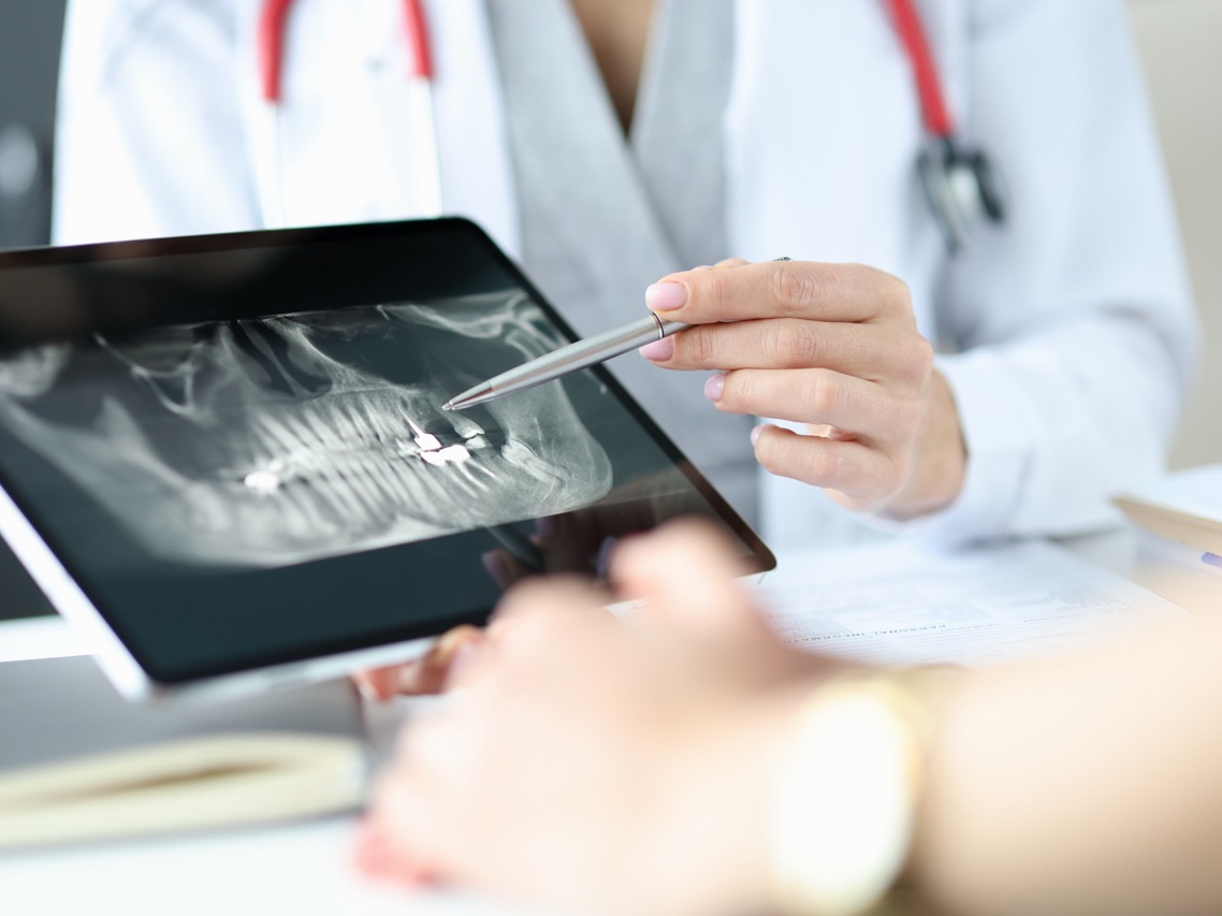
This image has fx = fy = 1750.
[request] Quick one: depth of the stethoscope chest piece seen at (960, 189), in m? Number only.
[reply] 0.633
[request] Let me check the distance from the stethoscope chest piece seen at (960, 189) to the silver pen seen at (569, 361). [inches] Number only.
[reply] 9.4
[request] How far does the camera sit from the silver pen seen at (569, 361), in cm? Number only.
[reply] 45.5
